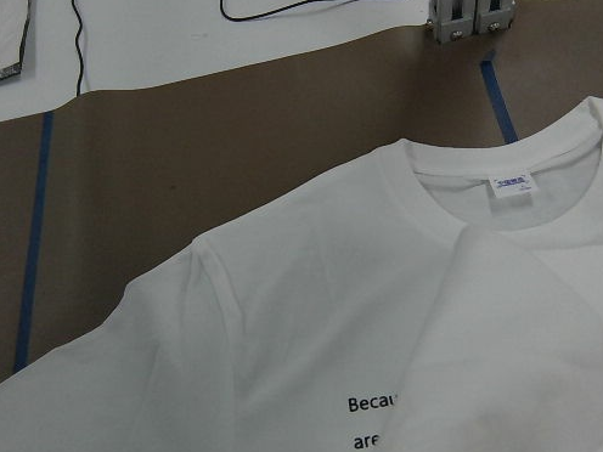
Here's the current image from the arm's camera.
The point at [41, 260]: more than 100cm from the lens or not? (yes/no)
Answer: no
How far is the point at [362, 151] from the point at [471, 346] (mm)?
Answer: They're about 255mm apart.
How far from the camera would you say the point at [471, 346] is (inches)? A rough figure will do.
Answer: Close to 9in.
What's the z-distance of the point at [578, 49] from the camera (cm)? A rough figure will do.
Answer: About 46cm.
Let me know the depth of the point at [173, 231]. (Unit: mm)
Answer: Maybe 455mm.
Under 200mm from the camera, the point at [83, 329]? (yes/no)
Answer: no
